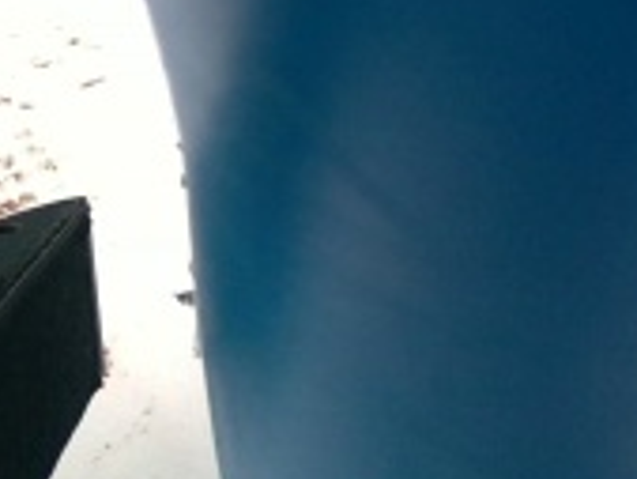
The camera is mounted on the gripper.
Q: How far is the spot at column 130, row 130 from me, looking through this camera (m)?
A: about 0.254 m
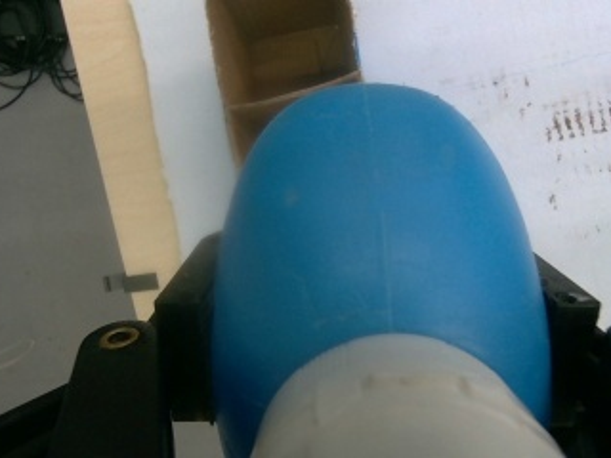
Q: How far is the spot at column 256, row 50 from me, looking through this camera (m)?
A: about 0.438 m
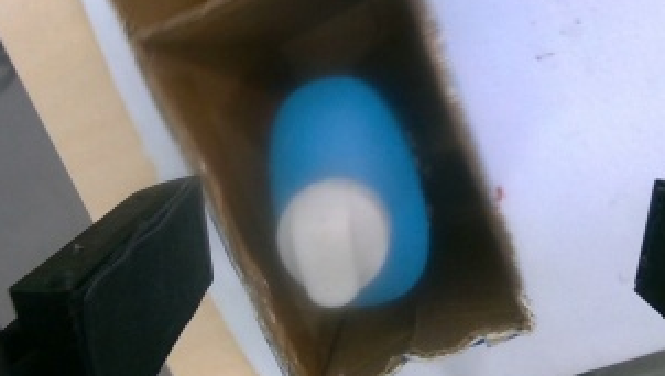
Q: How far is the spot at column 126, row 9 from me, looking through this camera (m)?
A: about 0.171 m
